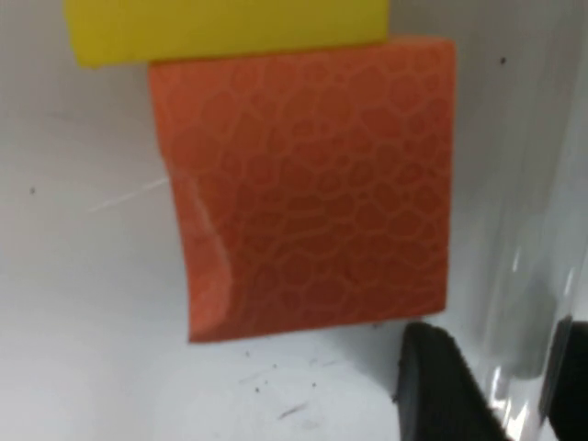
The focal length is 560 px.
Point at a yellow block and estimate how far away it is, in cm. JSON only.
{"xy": [230, 28], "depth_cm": 6.8}
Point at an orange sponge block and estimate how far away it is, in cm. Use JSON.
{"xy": [312, 184], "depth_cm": 7.6}
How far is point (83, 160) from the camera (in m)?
0.095
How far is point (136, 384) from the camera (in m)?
0.109
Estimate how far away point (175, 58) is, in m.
0.069
